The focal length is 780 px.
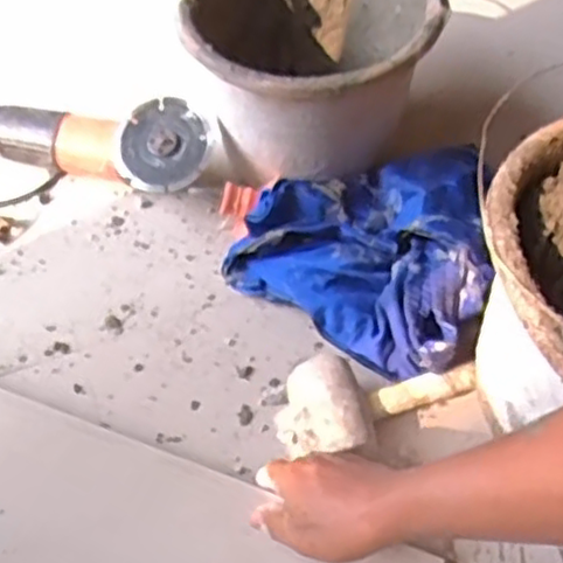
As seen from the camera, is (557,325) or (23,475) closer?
(557,325)

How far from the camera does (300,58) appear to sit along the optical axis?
90.4cm

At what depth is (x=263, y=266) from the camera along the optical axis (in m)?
0.719

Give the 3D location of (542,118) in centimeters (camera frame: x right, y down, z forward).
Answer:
(30.7, -19.2, 90.4)

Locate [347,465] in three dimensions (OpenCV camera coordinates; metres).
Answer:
(0.044, 0.122, 0.514)

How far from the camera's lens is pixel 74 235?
2.652 ft

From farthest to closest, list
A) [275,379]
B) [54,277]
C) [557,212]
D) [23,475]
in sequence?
[54,277] → [275,379] → [23,475] → [557,212]

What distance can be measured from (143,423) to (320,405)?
161mm

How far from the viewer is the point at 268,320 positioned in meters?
0.734

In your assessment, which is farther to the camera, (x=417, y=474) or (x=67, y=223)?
(x=67, y=223)

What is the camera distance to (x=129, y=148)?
0.781 metres

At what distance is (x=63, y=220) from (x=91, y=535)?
0.363 metres

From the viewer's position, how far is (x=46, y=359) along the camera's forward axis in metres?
0.710

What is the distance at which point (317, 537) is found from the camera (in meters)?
0.485

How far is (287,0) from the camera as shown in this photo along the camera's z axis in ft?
2.883

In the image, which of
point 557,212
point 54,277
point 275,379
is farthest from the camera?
point 54,277

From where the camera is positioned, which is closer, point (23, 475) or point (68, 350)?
point (23, 475)

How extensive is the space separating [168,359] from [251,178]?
239 mm

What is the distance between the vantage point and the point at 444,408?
660 mm

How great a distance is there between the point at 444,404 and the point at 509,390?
10.3 centimetres

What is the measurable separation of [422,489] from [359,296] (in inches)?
10.96

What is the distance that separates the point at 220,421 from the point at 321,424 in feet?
0.351

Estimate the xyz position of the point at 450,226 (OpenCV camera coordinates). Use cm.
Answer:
(15.0, -5.0, 68.7)
